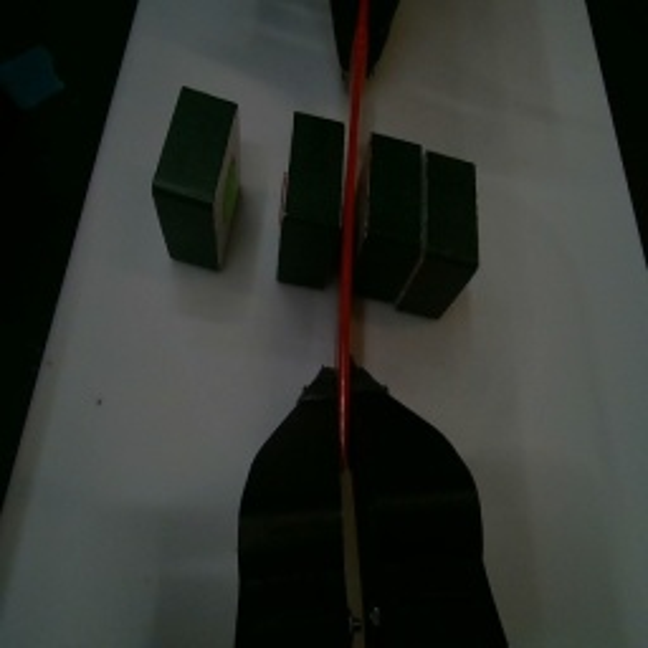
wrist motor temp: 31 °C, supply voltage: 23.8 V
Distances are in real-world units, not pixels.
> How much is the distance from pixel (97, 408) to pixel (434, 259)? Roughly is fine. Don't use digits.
Four inches.
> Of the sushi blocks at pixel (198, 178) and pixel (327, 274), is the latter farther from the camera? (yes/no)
Yes.
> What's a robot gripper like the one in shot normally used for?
It's used to grasp and move objects.
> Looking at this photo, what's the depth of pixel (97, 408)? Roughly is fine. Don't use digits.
Five inches.
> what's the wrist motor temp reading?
The wrist motor temp is 31 °C.
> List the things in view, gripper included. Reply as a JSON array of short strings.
["dark green blocks", "white surface", "black gripper fingers", "red rod", "blue object"]
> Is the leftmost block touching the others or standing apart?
Standing apart
